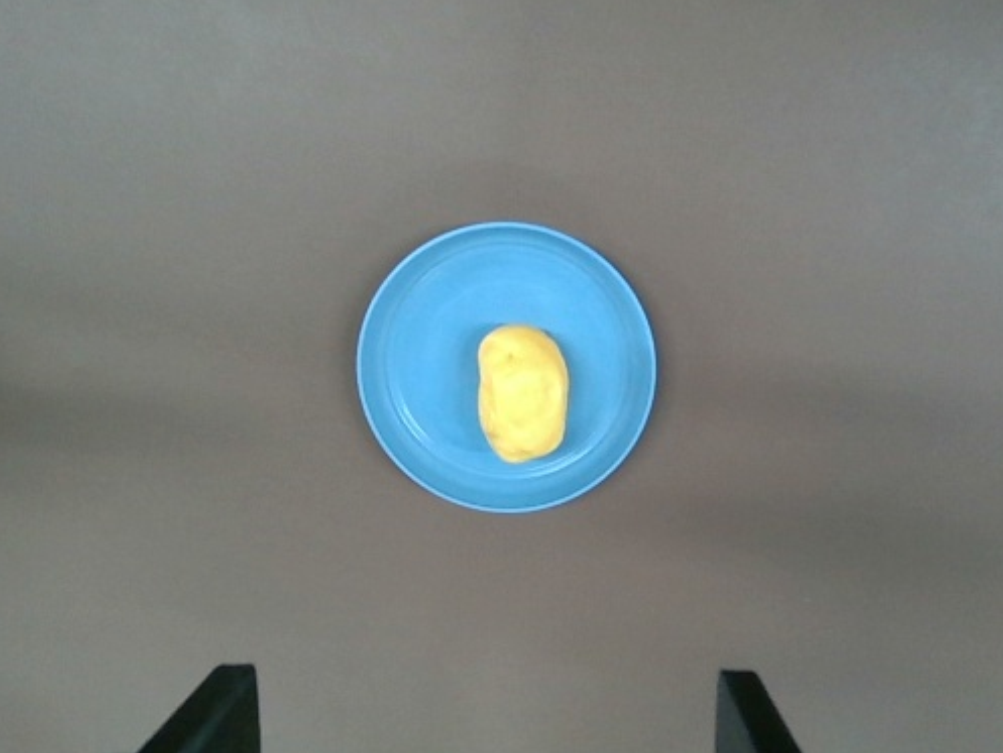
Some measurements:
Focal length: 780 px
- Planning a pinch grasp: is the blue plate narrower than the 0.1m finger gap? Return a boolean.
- False
